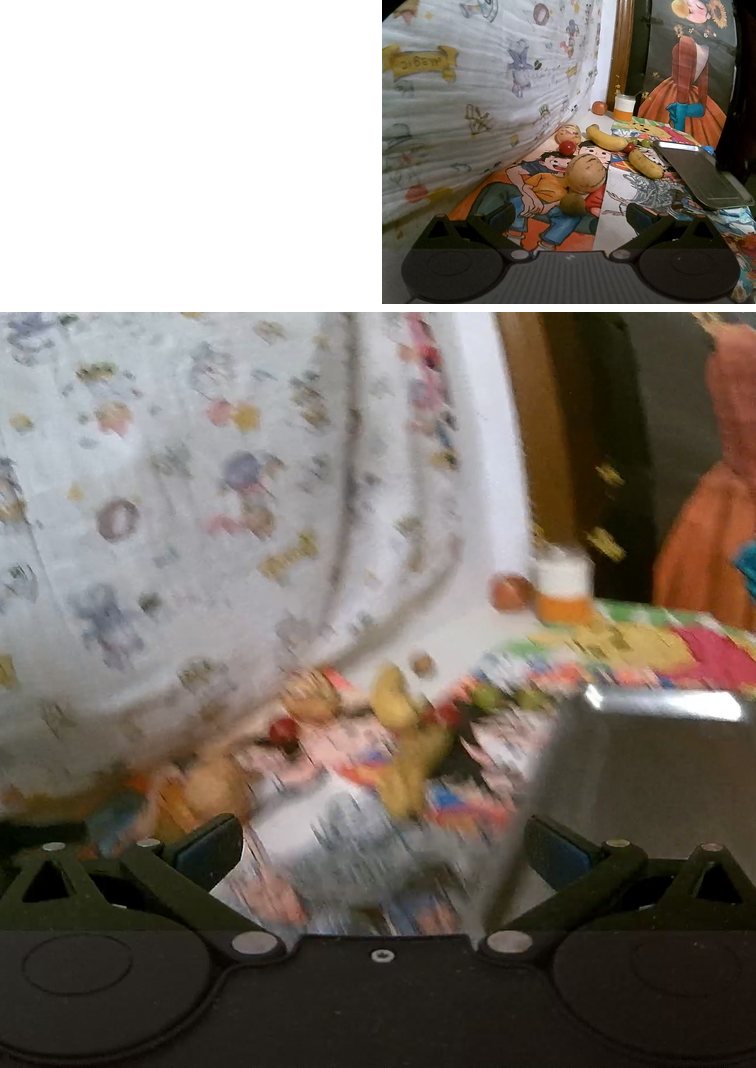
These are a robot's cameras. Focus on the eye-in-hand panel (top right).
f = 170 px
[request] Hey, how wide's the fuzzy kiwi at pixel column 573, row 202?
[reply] 1.1 inches
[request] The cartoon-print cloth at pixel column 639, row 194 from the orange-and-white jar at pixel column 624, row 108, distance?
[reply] 18.5 inches
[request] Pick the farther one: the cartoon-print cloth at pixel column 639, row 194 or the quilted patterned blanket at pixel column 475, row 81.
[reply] the cartoon-print cloth
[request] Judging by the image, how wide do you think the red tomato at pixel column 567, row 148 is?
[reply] 1.2 inches
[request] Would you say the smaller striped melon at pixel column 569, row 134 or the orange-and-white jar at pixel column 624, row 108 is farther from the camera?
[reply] the orange-and-white jar
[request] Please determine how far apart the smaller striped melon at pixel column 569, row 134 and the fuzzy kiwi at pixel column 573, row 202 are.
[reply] 7.3 inches
